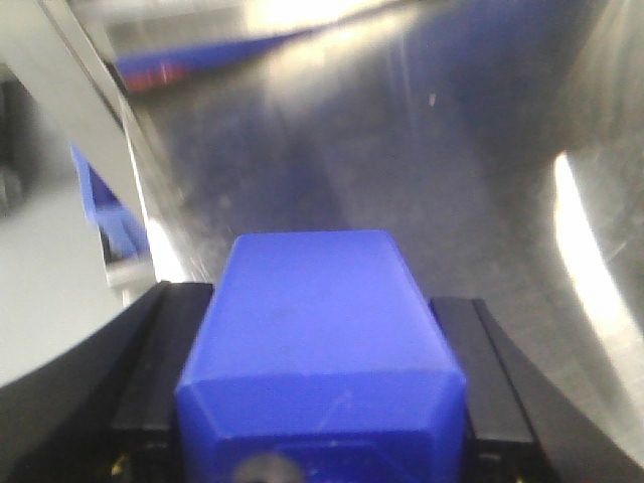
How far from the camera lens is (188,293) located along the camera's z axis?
0.367 ft

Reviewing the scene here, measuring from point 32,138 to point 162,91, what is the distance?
45.15 inches

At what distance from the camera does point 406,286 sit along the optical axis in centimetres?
10.0

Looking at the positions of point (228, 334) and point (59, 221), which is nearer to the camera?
point (228, 334)

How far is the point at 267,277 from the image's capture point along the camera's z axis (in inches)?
4.16

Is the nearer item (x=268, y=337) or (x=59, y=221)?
(x=268, y=337)

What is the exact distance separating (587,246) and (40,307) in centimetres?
117.2

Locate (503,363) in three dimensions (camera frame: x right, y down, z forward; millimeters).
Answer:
(34, 26, 89)

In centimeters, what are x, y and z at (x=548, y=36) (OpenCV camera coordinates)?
(22.2, -17.1, 47.2)

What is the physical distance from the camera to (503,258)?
1.190 feet

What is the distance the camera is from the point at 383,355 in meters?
0.078

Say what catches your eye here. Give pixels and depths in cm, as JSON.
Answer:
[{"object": "steel tabletop", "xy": [482, 151], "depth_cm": 41.0}]

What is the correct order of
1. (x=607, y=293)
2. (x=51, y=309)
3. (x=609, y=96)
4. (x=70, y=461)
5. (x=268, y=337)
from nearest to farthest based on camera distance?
(x=70, y=461) → (x=268, y=337) → (x=607, y=293) → (x=609, y=96) → (x=51, y=309)

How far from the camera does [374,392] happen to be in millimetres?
72

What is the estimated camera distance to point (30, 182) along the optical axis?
4.371 feet

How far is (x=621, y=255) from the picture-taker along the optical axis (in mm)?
360

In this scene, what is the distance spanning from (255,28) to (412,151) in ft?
0.584

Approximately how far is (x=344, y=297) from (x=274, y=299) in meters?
0.014
